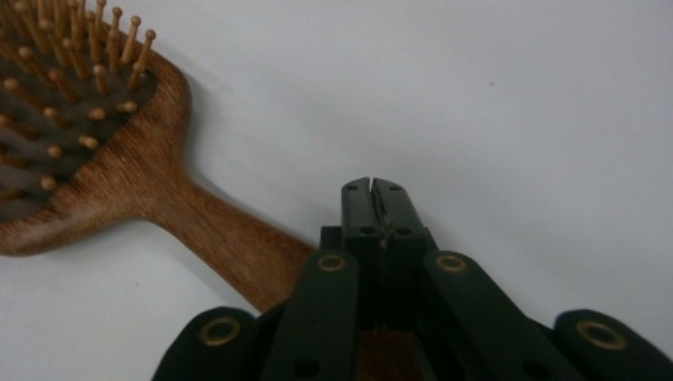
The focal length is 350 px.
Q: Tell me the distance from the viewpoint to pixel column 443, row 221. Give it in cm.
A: about 12.4cm
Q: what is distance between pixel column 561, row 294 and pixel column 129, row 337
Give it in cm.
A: about 14.0cm
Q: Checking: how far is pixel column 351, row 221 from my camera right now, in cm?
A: about 8.1cm
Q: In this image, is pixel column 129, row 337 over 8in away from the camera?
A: no
